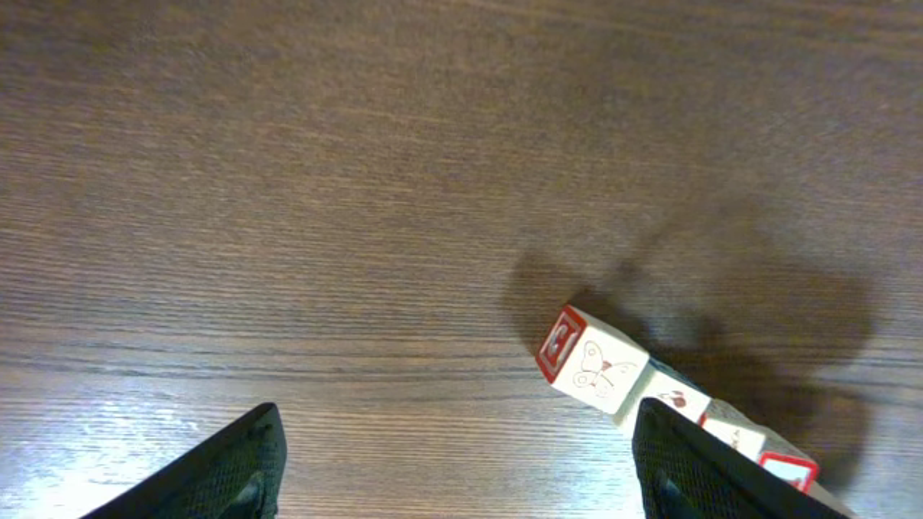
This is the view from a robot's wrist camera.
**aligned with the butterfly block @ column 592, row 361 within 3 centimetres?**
no

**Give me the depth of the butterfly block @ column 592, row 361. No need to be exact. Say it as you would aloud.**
nineteen centimetres

